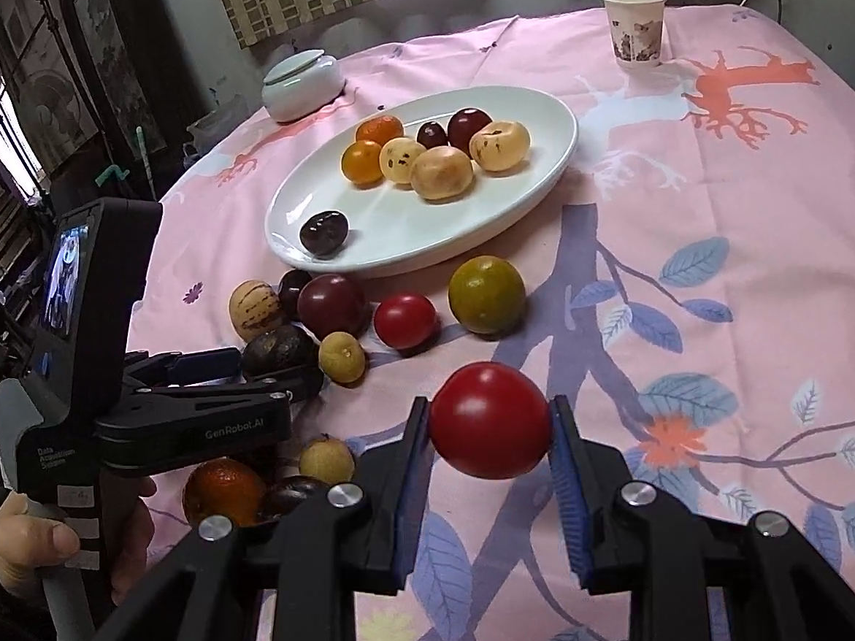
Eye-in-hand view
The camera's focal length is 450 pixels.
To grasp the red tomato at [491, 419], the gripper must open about 3 cm.
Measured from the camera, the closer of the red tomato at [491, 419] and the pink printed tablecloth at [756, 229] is the red tomato.
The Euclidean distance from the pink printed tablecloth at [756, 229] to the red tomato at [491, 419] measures 21 cm.
